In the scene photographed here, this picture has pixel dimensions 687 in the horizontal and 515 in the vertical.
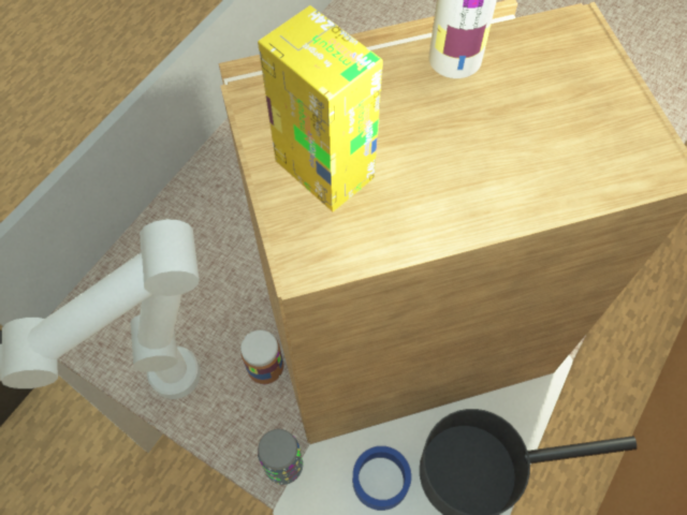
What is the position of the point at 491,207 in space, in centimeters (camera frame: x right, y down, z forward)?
(15.3, -5.2, 73.5)

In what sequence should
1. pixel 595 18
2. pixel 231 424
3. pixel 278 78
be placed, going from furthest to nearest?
pixel 231 424 → pixel 595 18 → pixel 278 78

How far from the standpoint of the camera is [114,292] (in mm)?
907

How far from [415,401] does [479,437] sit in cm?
14.5

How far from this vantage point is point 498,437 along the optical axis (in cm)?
122.4

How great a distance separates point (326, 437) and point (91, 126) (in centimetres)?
195.7

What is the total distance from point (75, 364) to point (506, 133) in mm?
913

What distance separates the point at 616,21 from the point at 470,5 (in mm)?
1155

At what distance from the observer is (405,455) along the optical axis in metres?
1.225

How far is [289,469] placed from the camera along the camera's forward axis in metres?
1.106

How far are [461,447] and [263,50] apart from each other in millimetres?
844

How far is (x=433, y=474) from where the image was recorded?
120.6 centimetres

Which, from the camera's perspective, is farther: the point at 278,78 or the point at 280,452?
the point at 280,452

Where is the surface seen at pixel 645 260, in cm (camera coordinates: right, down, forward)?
(38.0, 0.3, 89.2)

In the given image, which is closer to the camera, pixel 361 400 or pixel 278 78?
pixel 278 78

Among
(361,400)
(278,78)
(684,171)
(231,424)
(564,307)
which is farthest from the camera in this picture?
(231,424)

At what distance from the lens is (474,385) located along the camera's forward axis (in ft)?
3.952

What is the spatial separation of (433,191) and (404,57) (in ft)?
0.614

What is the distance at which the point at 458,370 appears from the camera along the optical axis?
1.093m

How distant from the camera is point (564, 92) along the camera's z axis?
0.805m

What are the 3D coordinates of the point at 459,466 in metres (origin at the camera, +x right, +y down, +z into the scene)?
(0.199, 0.357, 1.213)

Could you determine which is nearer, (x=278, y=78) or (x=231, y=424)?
(x=278, y=78)

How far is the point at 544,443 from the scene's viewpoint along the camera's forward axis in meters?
2.169
